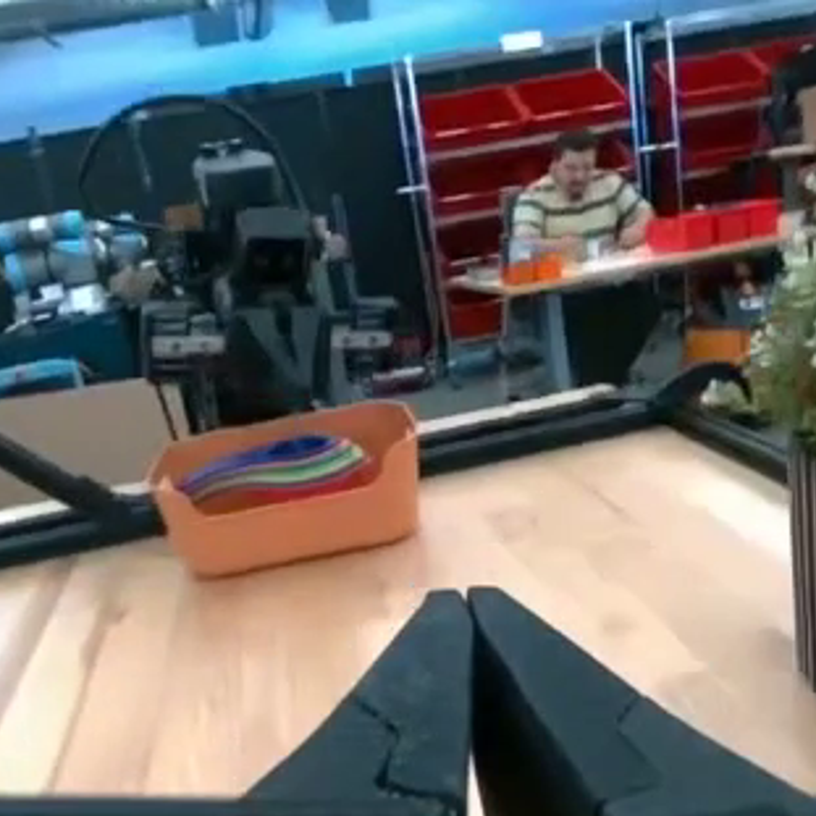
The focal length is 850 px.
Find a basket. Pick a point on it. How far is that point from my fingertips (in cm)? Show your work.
Where the fingertips would meet: pixel (465, 620), depth ≈ 10.9 cm
Basket: pixel (253, 539), depth ≈ 60.1 cm
Ahead = object depth - fingertip depth = 60.1 - 10.9 = 49.2 cm
Right of the fingertips ≈ -10.1 cm
Down from the fingertips ≈ 2.7 cm
Distance = sqrt(ahead^2 + right^2 + down^2) = sqrt(49.2^2 + (-10.1)^2 + 2.7^2) = 50.3 cm
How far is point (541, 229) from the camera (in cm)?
291.9
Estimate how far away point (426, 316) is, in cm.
364.5
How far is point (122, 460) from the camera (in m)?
2.243
